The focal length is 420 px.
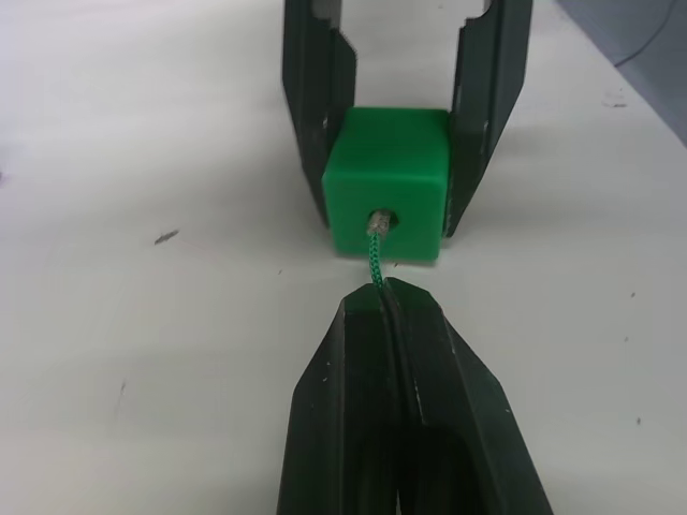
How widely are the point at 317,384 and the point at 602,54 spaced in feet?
0.594

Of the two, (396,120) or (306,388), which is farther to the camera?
(396,120)

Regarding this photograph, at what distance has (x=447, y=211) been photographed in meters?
0.110

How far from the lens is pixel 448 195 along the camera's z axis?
108mm

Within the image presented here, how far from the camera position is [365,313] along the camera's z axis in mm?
74

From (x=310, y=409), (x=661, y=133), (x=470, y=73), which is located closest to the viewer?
(x=310, y=409)

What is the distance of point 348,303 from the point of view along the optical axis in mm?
82

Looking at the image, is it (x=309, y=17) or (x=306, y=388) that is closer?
(x=306, y=388)

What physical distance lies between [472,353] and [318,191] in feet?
0.204

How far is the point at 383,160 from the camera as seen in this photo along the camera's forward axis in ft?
0.330

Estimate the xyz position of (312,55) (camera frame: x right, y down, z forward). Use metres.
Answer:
(-0.007, -0.048, 0.102)

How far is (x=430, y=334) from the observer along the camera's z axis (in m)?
0.070

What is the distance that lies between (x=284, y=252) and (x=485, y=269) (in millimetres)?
56

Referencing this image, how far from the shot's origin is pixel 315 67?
4.05 inches

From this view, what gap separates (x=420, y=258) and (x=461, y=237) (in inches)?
0.59

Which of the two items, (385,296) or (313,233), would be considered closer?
(385,296)

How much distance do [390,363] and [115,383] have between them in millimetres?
78

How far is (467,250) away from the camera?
4.65 inches

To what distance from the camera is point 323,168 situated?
0.110m

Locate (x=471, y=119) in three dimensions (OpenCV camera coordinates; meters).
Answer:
(0.031, -0.032, 0.099)

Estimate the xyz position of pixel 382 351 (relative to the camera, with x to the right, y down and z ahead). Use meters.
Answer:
(0.007, 0.015, 0.067)

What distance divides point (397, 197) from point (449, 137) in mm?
20

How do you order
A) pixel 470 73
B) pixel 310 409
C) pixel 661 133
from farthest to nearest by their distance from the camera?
pixel 661 133, pixel 470 73, pixel 310 409
